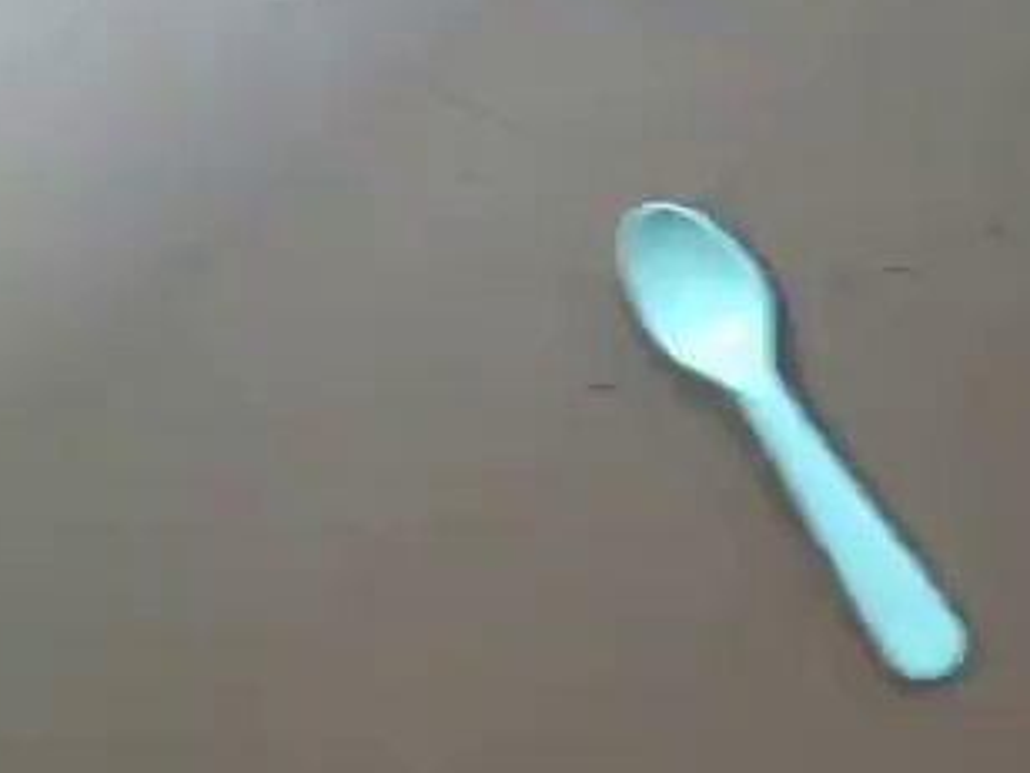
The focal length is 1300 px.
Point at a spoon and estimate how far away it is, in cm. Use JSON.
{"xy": [780, 440], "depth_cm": 35.9}
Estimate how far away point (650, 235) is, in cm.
35.4
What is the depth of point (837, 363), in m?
0.357
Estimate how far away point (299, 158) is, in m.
0.365
